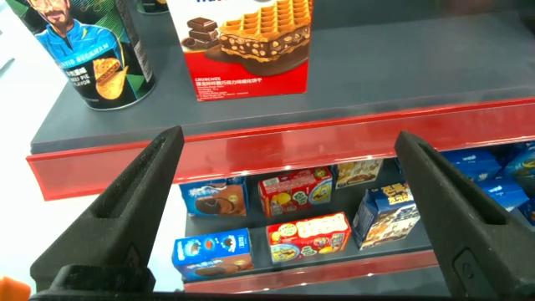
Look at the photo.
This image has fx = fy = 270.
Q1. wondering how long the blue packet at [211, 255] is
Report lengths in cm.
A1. 13.1 cm.

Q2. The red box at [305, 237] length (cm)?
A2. 14.8 cm.

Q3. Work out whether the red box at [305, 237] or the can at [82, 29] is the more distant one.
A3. The red box.

